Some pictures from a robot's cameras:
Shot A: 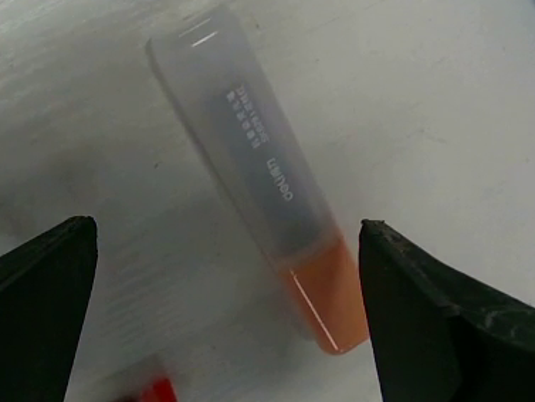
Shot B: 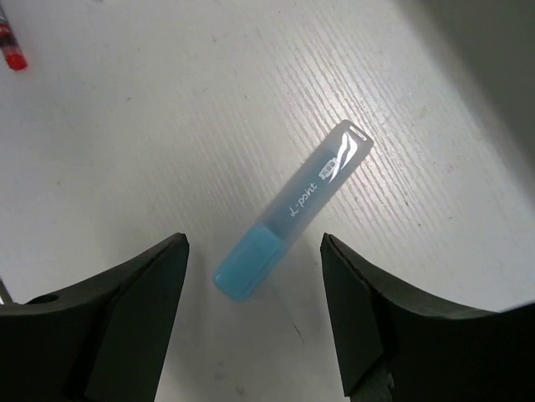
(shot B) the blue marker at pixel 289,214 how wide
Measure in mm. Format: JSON {"value_mm": 23}
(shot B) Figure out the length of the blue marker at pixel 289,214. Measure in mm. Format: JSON {"value_mm": 118}
